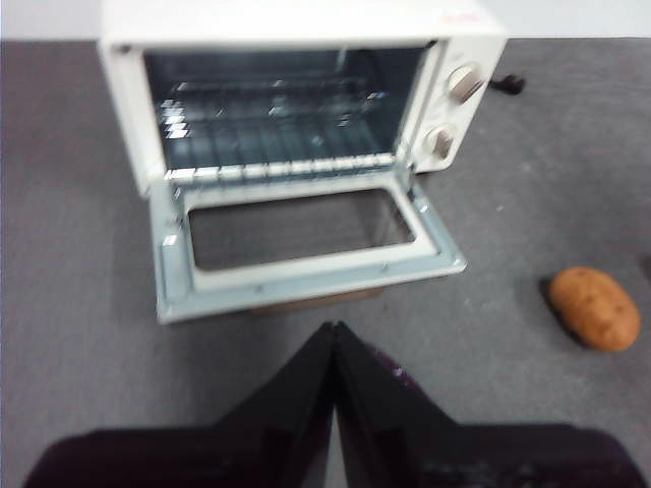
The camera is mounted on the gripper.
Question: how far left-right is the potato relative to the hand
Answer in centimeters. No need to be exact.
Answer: Right 25 cm

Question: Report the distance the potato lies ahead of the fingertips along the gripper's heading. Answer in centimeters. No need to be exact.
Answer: Around 29 cm

